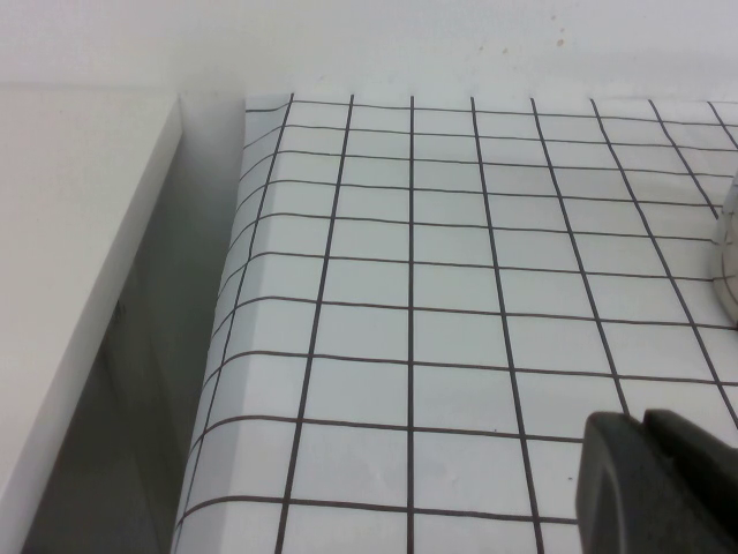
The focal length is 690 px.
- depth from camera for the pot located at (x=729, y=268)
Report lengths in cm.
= 35.4
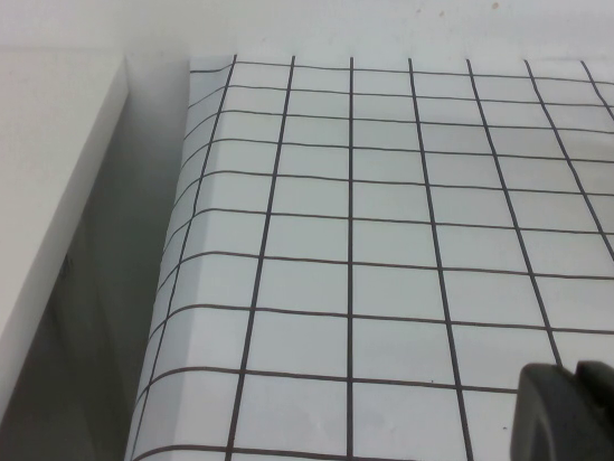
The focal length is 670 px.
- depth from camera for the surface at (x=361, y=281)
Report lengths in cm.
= 34.0
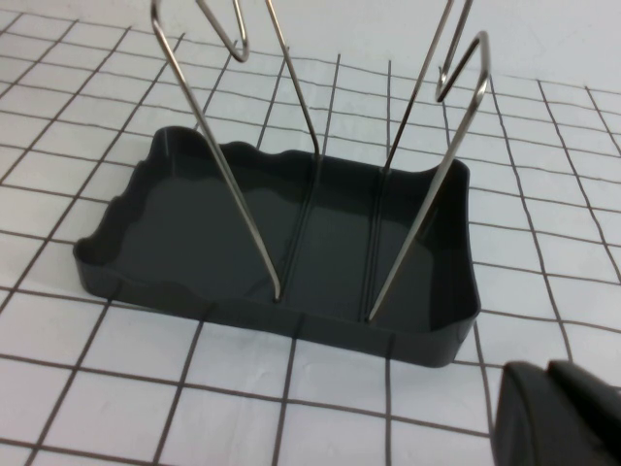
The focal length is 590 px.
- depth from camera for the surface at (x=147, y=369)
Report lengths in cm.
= 30.1
